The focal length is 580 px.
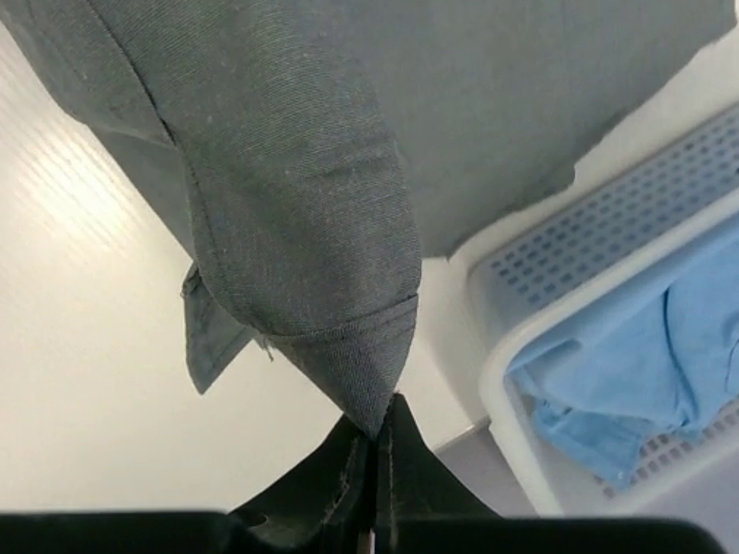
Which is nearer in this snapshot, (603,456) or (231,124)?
(231,124)

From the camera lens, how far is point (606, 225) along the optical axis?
34.3 cm

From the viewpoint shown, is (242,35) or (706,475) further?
(706,475)

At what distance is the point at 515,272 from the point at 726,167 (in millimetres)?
134

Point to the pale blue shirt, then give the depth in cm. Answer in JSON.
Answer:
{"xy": [687, 351], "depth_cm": 36.9}

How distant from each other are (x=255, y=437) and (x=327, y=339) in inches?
12.45

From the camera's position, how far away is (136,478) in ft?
1.36

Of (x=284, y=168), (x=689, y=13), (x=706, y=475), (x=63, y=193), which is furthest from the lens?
(x=706, y=475)

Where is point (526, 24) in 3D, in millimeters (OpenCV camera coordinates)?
(83, -134, 308)

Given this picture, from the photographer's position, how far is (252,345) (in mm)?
376

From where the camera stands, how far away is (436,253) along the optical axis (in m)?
0.38

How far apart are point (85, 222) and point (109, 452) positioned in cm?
17.7

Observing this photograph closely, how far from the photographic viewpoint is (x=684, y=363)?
0.37m

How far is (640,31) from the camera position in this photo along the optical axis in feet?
1.09

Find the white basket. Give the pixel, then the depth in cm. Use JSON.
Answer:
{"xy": [590, 225], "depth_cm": 35.2}

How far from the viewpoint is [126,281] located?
323 millimetres

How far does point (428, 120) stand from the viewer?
1.057 feet

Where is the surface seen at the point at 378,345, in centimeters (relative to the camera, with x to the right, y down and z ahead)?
(0.2, 1.7, 13.9)

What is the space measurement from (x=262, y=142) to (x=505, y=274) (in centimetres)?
24.5
